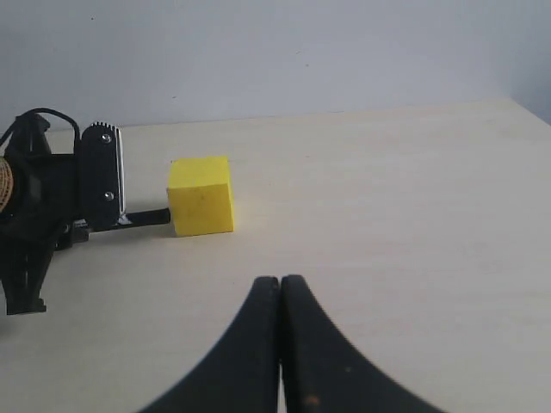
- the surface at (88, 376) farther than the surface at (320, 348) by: 21.4 cm
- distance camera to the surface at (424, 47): 63.7 cm
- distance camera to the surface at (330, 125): 63.6 cm
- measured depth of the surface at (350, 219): 43.5 cm
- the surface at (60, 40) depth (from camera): 59.6 cm
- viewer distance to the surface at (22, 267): 30.8 cm
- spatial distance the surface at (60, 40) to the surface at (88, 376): 48.3 cm
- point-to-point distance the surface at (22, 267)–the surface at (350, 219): 29.0 cm
